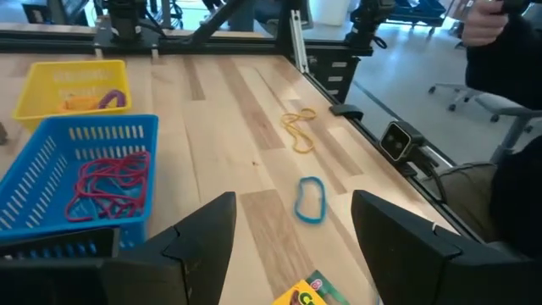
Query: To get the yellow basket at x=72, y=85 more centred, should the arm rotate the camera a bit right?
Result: no
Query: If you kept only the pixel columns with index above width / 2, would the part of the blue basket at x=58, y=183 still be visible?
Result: no
